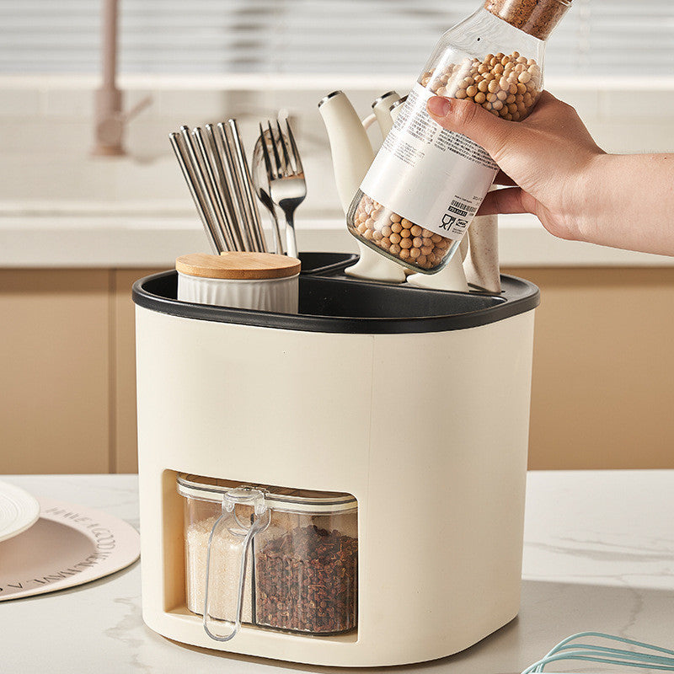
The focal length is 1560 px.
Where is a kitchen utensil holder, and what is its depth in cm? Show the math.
Pixel: (352, 435)
Edges: (136, 351), (521, 530)
Size in pixels = sqrt((521 - 136)**2 + (530 - 351)**2) = 425 px
Physical size ~ 24.3 cm
Depth = focal length * physical size / size in pixels = 1560 * 24.3 / 425 = 89.2 cm
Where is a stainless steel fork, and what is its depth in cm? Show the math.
Pixel: (286, 180)
Edges: (277, 121), (294, 256)
Size in pixels = sqrt((294 - 277)**2 + (256 - 121)**2) = 136 px
Physical size ~ 9.5 cm
Depth = focal length * physical size / size in pixels = 1560 * 9.5 / 136 = 109.0 cm
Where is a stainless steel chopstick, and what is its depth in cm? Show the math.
Pixel: (248, 187)
Edges: (231, 120), (263, 251)
Size in pixels = sqrt((263 - 231)**2 + (251 - 120)**2) = 135 px
Physical size ~ 8.8 cm
Depth = focal length * physical size / size in pixels = 1560 * 8.8 / 135 = 101.7 cm
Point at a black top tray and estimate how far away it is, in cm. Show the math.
Pixel: (352, 303)
Edges: (133, 296), (537, 303)
Size in pixels = sqrt((537 - 133)**2 + (303 - 296)**2) = 404 px
Physical size ~ 25.5 cm
Depth = focal length * physical size / size in pixels = 1560 * 25.5 / 404 = 98.5 cm
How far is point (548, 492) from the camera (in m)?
1.21
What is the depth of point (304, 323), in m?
0.86
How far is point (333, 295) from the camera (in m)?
1.03
